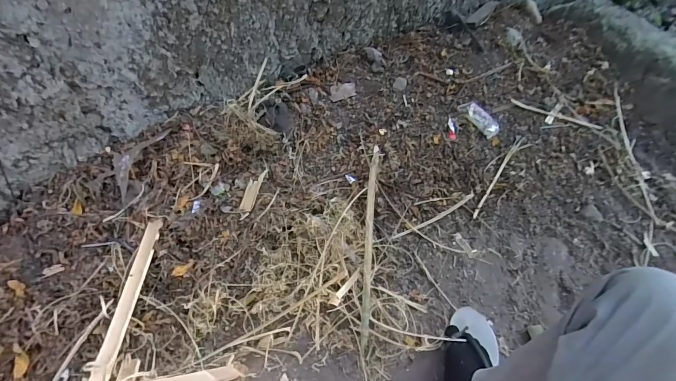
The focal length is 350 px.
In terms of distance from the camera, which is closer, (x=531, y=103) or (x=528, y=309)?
(x=528, y=309)

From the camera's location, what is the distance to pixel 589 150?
1.044m

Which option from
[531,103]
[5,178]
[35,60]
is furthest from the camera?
[531,103]

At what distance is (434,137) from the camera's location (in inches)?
39.24

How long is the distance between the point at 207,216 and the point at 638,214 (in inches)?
43.63

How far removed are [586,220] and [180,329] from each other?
3.316 feet

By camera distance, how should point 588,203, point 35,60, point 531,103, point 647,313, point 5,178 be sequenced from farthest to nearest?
point 531,103, point 588,203, point 5,178, point 35,60, point 647,313

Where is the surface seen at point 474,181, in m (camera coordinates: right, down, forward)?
(0.365, -0.024, 0.949)

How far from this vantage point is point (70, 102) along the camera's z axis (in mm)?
739

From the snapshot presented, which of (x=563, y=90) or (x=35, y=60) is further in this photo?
(x=563, y=90)

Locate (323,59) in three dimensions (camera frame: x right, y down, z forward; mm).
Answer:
(-43, -385, 1043)

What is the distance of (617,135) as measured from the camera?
108.8cm

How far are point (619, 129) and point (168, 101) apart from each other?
132.3 cm

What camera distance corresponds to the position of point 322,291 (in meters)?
0.769

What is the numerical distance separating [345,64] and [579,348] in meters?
0.896

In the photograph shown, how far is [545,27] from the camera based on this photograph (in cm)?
127.6

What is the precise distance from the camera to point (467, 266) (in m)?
0.848

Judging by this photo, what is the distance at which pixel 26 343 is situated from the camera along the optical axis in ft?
2.211

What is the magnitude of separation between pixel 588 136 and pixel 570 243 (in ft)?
1.255

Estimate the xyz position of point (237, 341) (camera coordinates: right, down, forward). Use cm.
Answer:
(-21.0, 31.5, 73.8)

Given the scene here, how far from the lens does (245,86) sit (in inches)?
38.09

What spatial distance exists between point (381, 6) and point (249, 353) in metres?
0.979

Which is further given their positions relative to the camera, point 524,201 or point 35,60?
point 524,201
